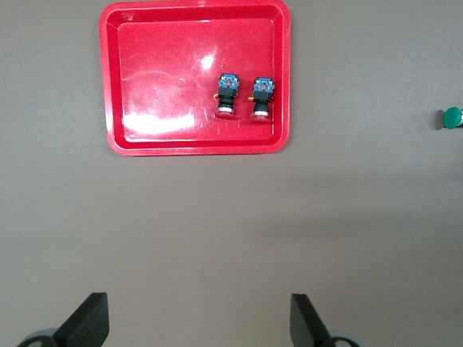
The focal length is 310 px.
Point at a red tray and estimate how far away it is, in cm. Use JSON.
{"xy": [161, 81], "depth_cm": 58.0}
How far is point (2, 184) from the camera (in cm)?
62.3
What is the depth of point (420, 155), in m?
0.59
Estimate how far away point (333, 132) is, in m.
0.59
